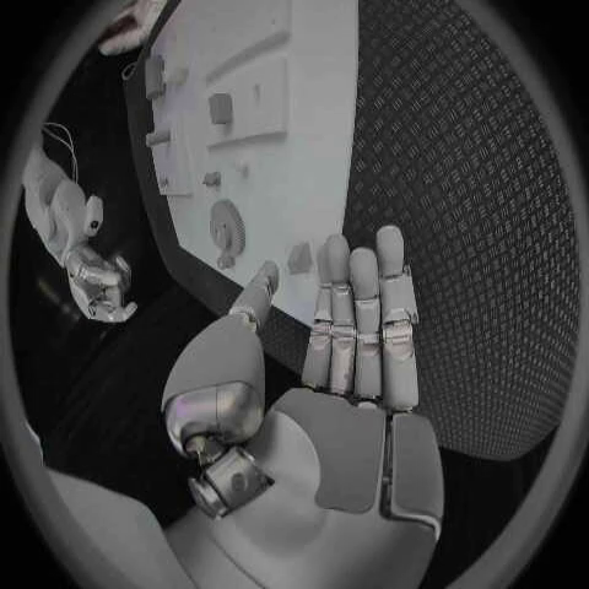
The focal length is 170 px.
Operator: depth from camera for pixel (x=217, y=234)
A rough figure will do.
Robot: It's 0.19 meters away.
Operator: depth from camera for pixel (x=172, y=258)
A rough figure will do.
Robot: It's 0.46 meters away.
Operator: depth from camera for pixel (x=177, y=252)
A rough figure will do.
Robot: It's 0.40 meters away.
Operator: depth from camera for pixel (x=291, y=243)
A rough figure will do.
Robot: It's 0.16 meters away.
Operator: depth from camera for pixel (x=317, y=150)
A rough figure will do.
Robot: It's 0.11 meters away.
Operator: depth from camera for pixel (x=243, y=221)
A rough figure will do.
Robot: It's 0.18 meters away.
